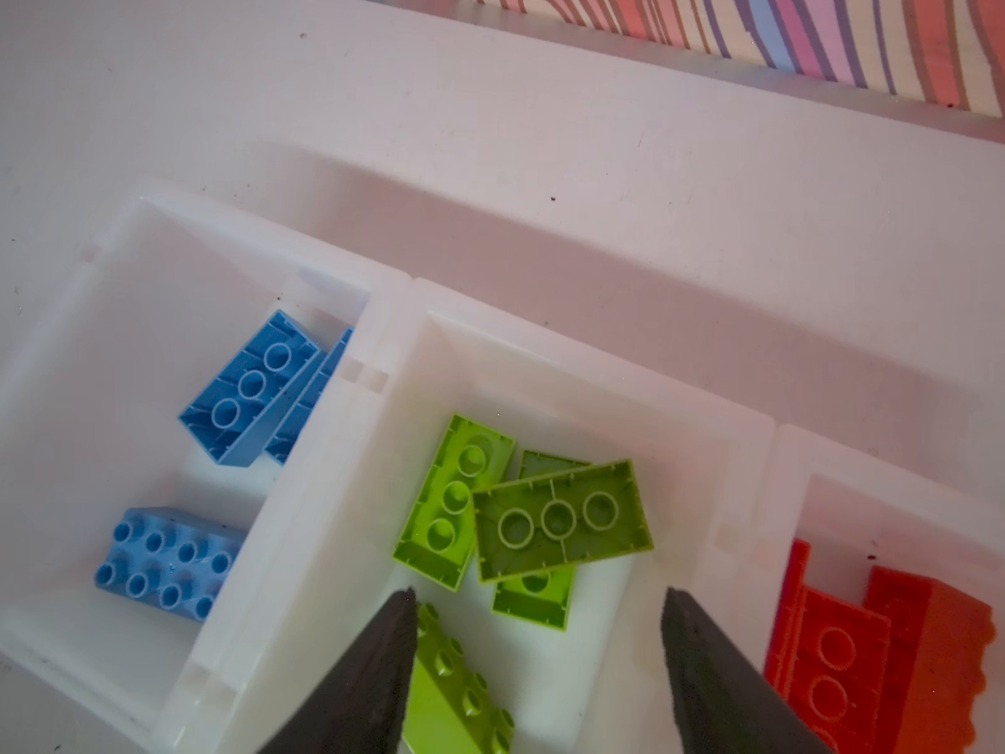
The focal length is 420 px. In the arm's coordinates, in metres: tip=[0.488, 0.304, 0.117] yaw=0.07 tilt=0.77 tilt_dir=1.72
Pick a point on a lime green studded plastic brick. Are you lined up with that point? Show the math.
Lime green studded plastic brick: at (475, 451)
Going straight down, the gripper lands at: (542, 578)
Gap right in the picture ≈ -0.031 m
Gap up in the picture ≈ 0.046 m
Picture right, in the arm's axes = (cos(yaw), sin(yaw)) = (cos(0.07), sin(0.07)) = (0.998, 0.070)
Picture up, in the arm's axes = (-sin(yaw), cos(yaw)) = (-0.070, 0.998)
Move = gap right × picture right + gap up × picture up = -0.031 × (0.998, 0.070) + 0.046 × (-0.070, 0.998) = (-0.034, 0.044) m
Goal = tip + move = (0.488, 0.304) + (-0.034, 0.044) = (0.454, 0.348) m
Distance to move = √((-0.034)² + 0.044²) = 0.056 m
Lined up (within 0.02 m)? 0.056 ≥ 0.02, so no
